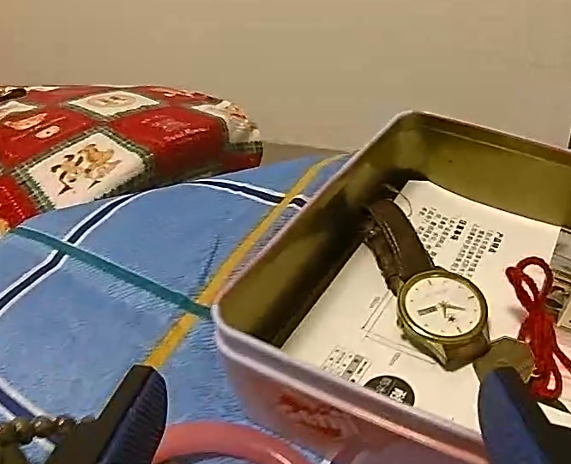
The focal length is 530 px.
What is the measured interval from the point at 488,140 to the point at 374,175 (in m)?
0.056

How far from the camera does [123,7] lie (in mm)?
1371

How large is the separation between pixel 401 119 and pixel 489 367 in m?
0.119

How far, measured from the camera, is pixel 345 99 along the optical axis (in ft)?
4.339

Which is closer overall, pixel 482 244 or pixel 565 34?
pixel 482 244

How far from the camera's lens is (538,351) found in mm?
175

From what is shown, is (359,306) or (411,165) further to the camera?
(411,165)

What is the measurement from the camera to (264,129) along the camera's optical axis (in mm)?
1459

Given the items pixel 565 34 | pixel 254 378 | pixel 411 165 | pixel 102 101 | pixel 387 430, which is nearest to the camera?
pixel 387 430

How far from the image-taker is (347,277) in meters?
0.217

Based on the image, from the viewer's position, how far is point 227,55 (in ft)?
4.468

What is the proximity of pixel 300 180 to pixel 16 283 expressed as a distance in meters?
0.154

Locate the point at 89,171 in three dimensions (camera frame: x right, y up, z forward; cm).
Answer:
(-13.8, 4.2, 35.3)

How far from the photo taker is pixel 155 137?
15.89 inches

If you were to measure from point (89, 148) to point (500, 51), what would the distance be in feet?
3.391

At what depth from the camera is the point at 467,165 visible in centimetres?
24.4

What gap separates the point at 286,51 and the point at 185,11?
305mm

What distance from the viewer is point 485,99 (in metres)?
1.188

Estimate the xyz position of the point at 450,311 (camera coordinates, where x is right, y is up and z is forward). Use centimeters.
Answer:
(6.2, -3.0, 19.0)

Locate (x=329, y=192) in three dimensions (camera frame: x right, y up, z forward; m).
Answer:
(0.017, 0.015, 0.200)

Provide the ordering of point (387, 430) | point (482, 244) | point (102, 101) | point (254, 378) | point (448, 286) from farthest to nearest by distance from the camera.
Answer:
point (102, 101) → point (482, 244) → point (448, 286) → point (254, 378) → point (387, 430)

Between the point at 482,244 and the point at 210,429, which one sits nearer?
the point at 210,429

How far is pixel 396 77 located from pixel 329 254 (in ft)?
3.679
